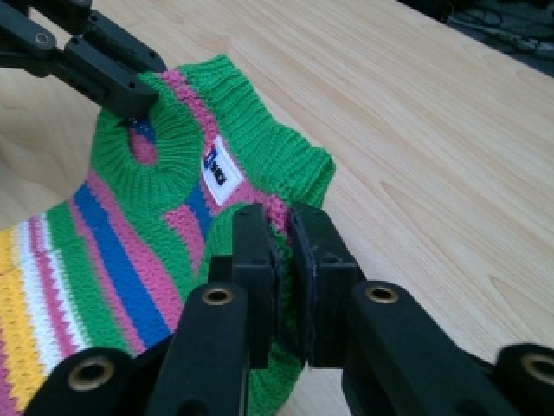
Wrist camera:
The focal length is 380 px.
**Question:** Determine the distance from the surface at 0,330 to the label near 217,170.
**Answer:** 12.4 cm

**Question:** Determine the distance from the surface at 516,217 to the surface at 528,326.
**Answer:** 6.5 cm

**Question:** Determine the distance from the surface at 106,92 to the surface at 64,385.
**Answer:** 14.1 cm

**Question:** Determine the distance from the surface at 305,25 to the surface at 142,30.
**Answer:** 14.6 cm

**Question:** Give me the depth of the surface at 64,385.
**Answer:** 5.1 cm

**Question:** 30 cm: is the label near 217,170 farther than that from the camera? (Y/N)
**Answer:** N

